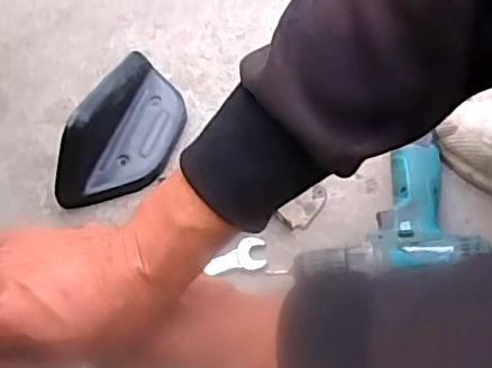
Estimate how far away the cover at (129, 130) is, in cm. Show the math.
Opposite edges: (57, 202), (174, 85)
Physical size ≈ 18.0 cm
Size in the image = sqrt((174 - 57)^2 + (202 - 85)^2) = 165 px
Focal length ≈ 640 px
Depth = focal length * physical size / size in the image = 640 * 18.0 / 165 = 69.8 cm
